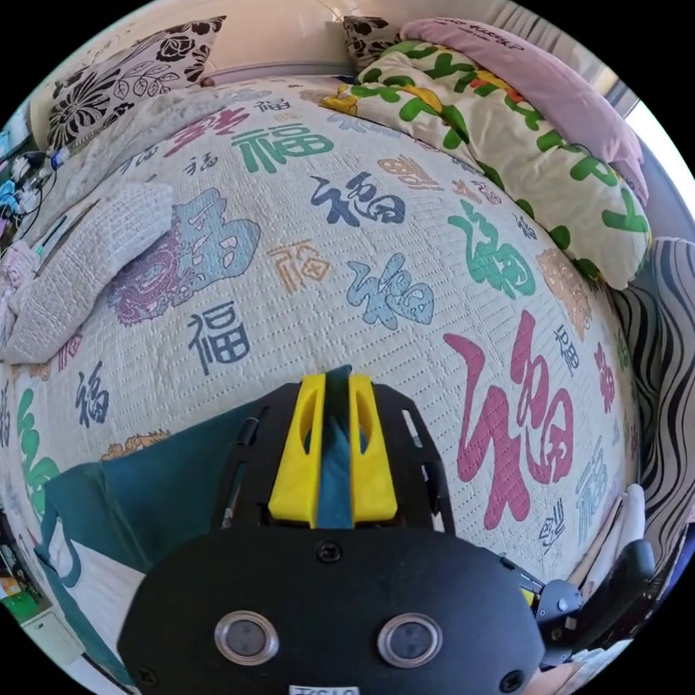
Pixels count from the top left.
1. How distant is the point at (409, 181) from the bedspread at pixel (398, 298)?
Roughly 0.255 m
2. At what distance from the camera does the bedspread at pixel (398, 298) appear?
Roughly 0.251 m
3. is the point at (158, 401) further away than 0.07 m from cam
Yes
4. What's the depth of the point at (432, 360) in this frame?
Roughly 0.234 m
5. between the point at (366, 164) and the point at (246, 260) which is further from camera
The point at (366, 164)
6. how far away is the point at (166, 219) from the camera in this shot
Roughly 0.226 m
